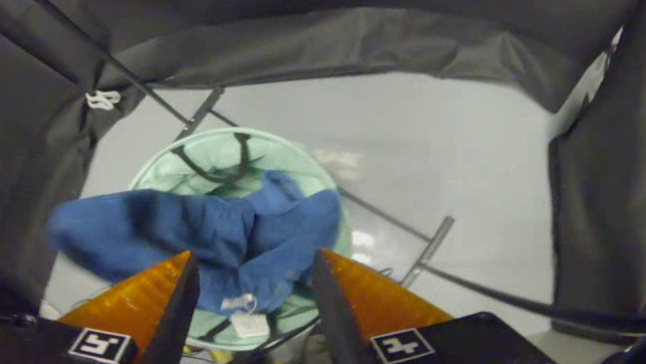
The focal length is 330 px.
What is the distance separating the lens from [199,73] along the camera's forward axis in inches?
41.98

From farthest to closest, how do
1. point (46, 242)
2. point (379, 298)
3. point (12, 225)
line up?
point (46, 242) → point (12, 225) → point (379, 298)

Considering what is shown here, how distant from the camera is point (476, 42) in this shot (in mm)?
829

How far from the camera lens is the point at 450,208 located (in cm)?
89.5

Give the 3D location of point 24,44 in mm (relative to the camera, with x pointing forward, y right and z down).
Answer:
(584, -920, -456)

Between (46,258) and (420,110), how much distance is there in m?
1.616

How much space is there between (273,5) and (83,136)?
3.293ft

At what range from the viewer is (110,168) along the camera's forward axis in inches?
43.79

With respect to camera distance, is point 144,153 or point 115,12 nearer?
point 115,12

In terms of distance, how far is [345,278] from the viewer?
131 millimetres

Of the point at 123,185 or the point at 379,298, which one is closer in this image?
the point at 379,298

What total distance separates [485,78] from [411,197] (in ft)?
1.701

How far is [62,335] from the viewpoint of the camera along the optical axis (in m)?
0.058

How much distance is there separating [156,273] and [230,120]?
1.068 metres

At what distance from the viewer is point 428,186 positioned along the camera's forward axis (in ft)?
3.021

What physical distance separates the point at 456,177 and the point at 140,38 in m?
1.098

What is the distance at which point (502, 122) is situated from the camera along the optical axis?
904 millimetres

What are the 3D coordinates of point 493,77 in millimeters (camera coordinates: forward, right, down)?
(911, 588, -351)

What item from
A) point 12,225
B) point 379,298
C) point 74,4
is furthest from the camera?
point 12,225

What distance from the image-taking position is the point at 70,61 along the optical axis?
776mm

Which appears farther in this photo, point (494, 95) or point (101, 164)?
point (101, 164)

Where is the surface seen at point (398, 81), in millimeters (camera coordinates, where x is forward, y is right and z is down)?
(1006, 263, -363)

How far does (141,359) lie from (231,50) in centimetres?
108.8
